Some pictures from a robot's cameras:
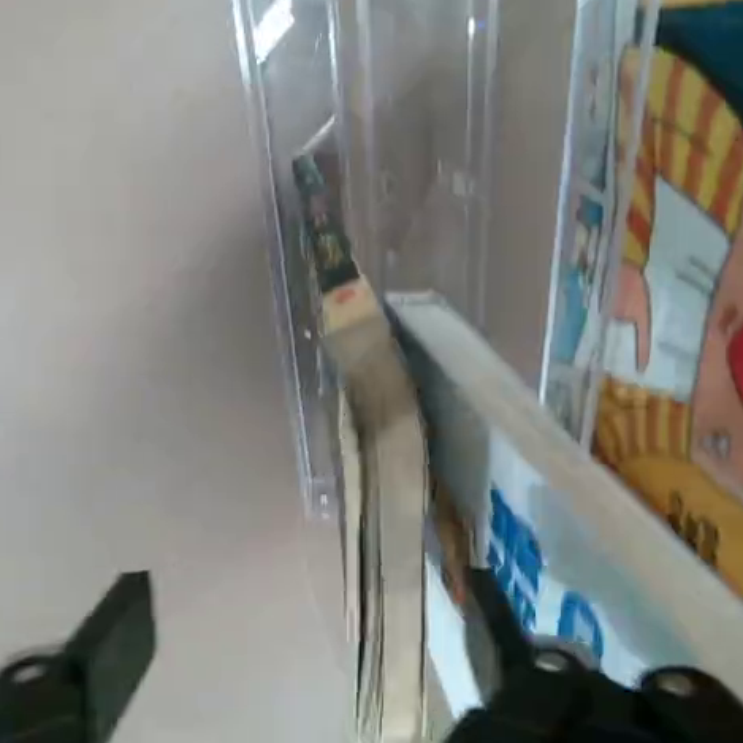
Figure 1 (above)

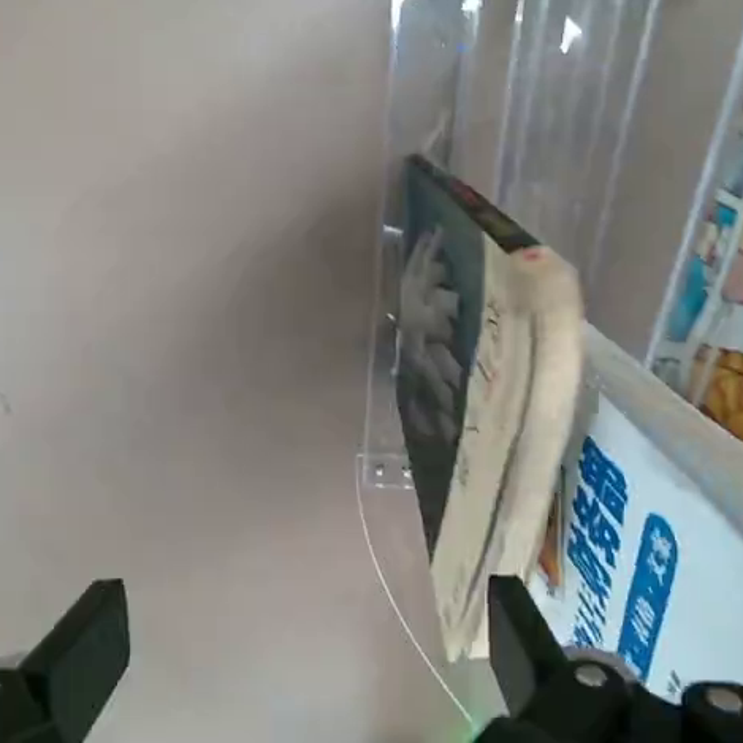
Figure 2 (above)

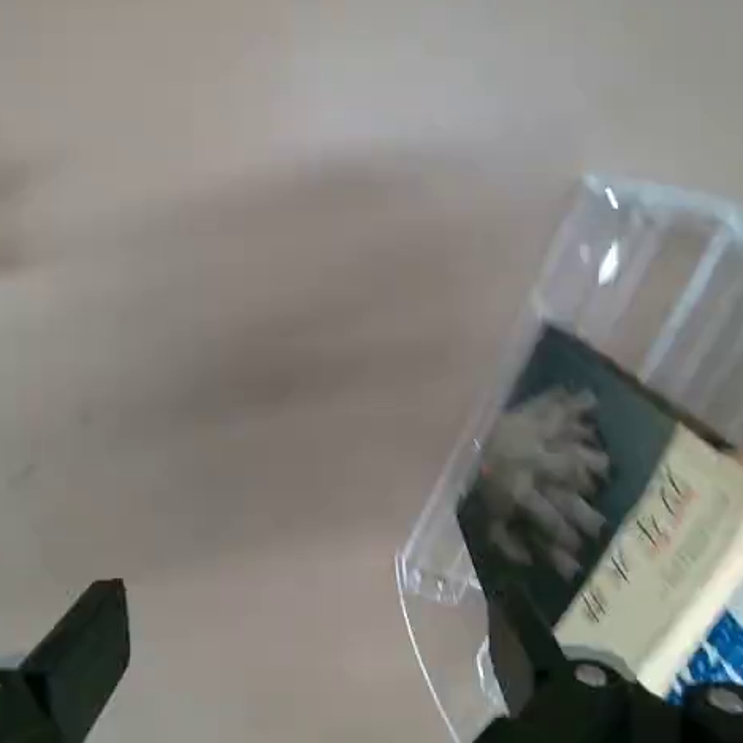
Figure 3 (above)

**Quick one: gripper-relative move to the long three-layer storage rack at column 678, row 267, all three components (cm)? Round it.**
right: 23, up: 9 and forward: 26

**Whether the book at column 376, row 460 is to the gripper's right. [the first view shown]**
yes

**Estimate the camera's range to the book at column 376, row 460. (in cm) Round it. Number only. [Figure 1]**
15

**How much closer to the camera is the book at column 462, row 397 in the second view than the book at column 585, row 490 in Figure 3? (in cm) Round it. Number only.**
7

